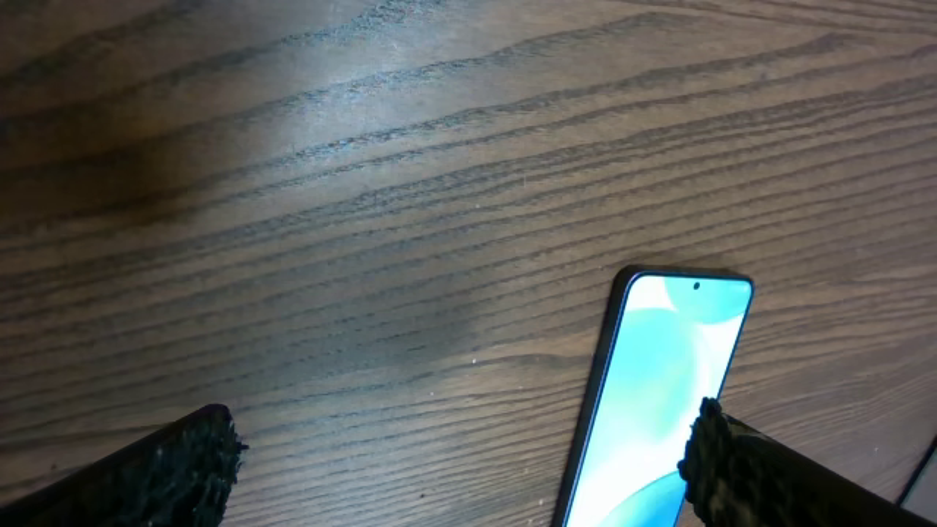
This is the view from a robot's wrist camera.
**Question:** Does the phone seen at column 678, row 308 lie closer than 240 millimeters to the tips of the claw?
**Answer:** yes

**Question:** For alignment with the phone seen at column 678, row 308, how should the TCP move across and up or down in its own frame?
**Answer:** 89 millimeters right, then 32 millimeters down

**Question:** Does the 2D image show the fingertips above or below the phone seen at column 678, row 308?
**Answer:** below

